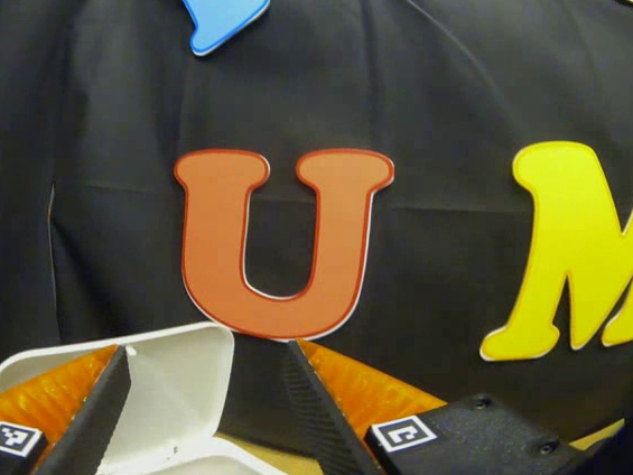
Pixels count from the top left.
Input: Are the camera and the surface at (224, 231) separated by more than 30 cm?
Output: Yes.
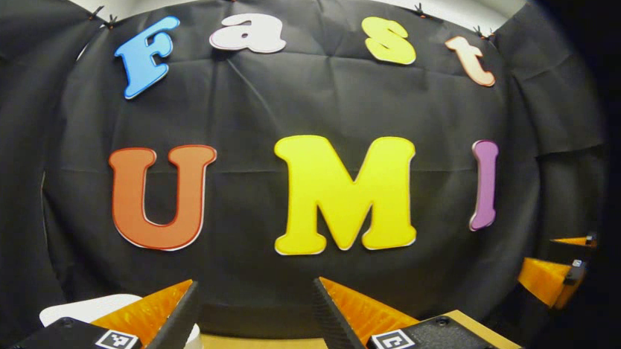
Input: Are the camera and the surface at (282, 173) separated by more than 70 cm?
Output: No.
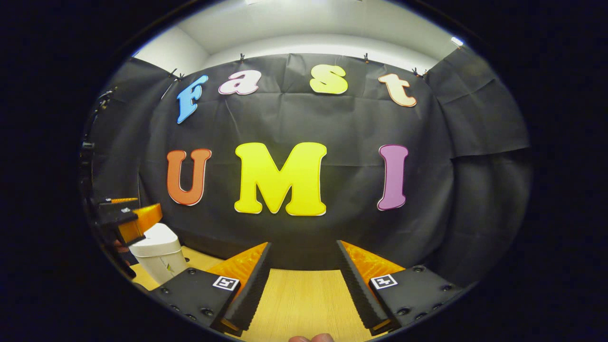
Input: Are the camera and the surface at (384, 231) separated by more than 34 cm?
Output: Yes.
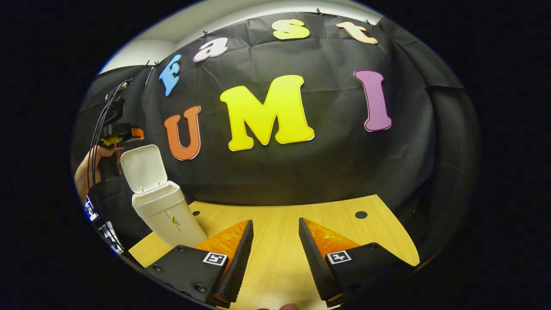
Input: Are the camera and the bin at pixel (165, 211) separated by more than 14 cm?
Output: Yes.
